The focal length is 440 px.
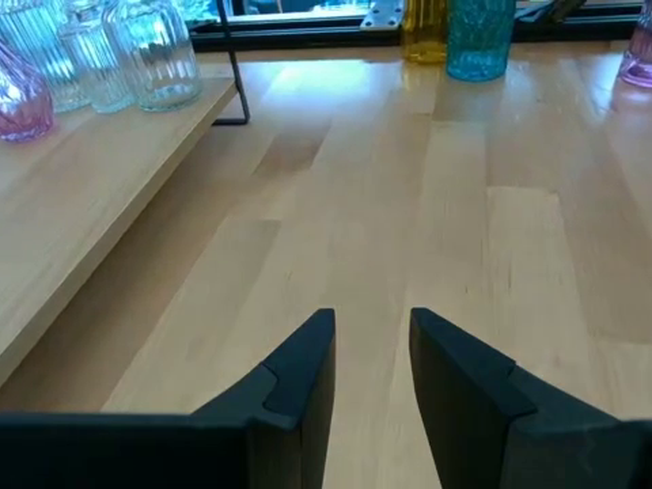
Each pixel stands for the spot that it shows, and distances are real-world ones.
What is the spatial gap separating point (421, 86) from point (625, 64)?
0.628 feet

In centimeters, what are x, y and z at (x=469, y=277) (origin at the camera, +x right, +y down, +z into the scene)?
(8.4, 2.0, 25.7)

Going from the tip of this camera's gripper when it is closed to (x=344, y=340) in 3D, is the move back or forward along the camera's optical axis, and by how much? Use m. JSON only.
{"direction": "forward", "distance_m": 0.126}

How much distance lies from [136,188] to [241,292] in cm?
10.0

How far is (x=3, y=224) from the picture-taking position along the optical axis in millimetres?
275

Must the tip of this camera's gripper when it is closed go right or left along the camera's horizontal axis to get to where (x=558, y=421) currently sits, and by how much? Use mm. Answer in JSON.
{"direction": "right", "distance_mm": 19}

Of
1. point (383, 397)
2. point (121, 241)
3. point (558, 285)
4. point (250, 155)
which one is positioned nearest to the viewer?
point (383, 397)

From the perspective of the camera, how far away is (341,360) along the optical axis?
0.741 ft

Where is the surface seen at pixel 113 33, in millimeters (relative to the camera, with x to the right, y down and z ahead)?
(-166, -165, 343)

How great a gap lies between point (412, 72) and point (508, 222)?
0.878 feet

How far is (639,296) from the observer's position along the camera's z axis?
233 millimetres

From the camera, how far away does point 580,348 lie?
214 millimetres

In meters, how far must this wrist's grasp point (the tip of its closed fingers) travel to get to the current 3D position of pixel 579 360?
0.154

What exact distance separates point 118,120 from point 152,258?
14.8 centimetres

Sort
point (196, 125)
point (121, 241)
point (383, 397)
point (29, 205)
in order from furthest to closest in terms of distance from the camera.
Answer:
point (196, 125) > point (121, 241) > point (29, 205) > point (383, 397)

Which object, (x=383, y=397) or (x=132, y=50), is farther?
(x=132, y=50)

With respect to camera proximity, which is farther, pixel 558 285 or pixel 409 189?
pixel 409 189

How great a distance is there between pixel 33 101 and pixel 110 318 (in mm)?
205

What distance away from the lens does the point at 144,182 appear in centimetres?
29.4

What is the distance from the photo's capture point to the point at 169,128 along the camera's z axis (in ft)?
1.149

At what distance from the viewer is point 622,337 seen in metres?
0.216

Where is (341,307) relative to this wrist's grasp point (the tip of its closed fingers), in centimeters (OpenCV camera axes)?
(-0.2, 1.6, 14.3)

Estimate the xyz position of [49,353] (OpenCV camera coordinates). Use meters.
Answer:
(-0.159, 0.063, 0.251)

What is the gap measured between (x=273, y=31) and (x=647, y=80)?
1.430ft

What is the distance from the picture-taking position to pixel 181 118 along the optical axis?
36.0 cm

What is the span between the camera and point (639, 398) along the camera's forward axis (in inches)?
7.59
